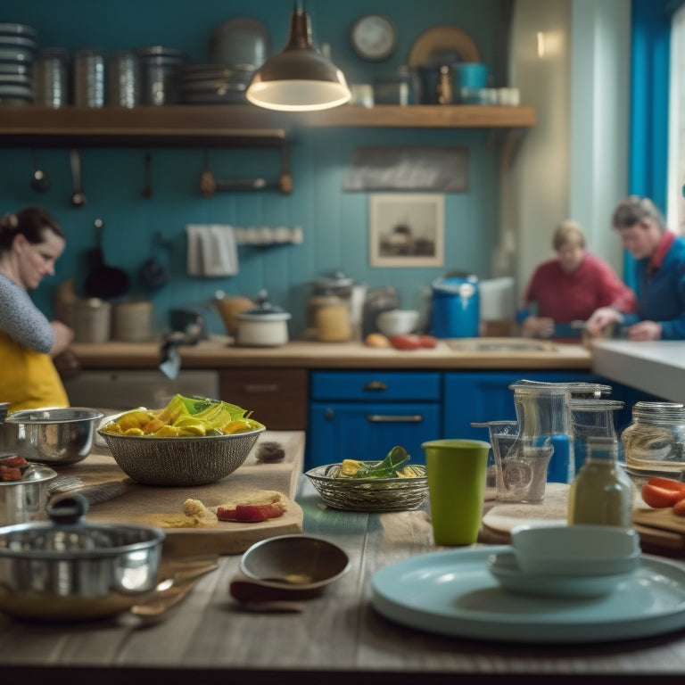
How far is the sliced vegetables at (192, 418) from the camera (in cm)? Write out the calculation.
Opposite edges: (101, 429), (263, 429)
Actual size ≈ 27.9 cm
Apparent size = 263 - 101 = 162 px
Focal length ≈ 970 px
Depth = focal length × actual size / apparent size = 970 × 27.9 / 162 = 167.1 cm
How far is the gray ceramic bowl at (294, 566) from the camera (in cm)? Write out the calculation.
Opposite edges: (239, 563), (349, 563)
Actual size ≈ 13.2 cm
Apparent size = 349 - 239 = 110 px
Depth = focal length × actual size / apparent size = 970 × 13.2 / 110 = 116.4 cm
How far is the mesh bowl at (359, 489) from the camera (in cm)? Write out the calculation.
Opposite edges: (314, 487), (428, 490)
Actual size ≈ 17.9 cm
Apparent size = √((428 - 314)² + (490 - 487)²) = 114 px
Depth = focal length × actual size / apparent size = 970 × 17.9 / 114 = 152.3 cm
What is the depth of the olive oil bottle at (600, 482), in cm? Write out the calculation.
Opposite edges: (600, 437), (600, 526)
Actual size ≈ 10.3 cm
Apparent size = 526 - 437 = 89 px
Depth = focal length × actual size / apparent size = 970 × 10.3 / 89 = 112.3 cm
